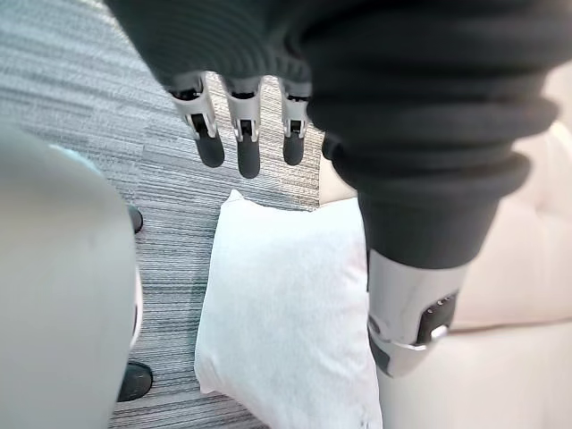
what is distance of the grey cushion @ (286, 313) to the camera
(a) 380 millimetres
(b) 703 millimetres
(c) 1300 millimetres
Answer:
(a)
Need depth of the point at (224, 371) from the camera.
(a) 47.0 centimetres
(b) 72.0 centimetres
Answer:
(a)
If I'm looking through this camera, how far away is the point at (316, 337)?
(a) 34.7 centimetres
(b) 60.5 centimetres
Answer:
(a)
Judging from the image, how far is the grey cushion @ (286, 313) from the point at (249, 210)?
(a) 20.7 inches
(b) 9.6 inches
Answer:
(b)
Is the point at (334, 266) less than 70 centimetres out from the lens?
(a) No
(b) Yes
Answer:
(b)
